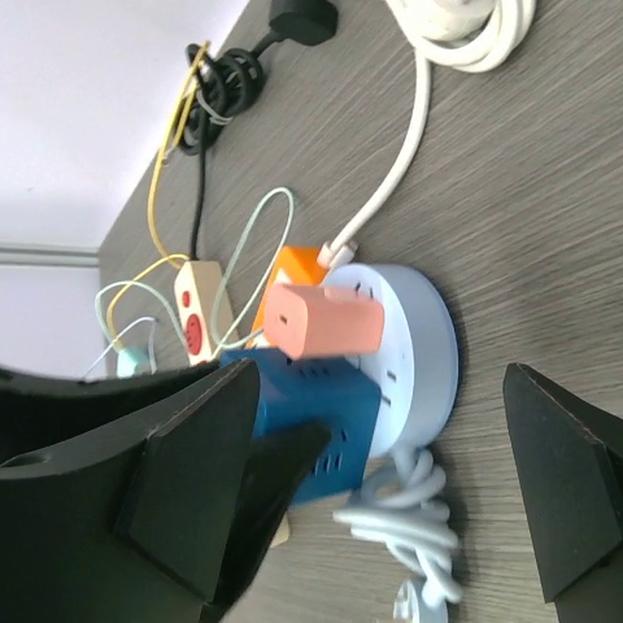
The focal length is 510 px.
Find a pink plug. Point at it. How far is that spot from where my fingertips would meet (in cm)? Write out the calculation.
Where the fingertips would meet: pixel (379, 372), depth ≈ 14.9 cm
Pink plug: pixel (310, 321), depth ≈ 21.5 cm
Ahead = object depth − fingertip depth = 21.5 − 14.9 = 6.6 cm
Right of the fingertips ≈ -3.0 cm
Down from the fingertips ≈ -1.4 cm
Distance = √(ahead² + right² + down²) = √(6.6² + (-3.0)² + (-1.4)²) = 7.4 cm
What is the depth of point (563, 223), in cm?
20.5
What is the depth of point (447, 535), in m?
0.238
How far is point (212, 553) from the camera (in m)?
0.111
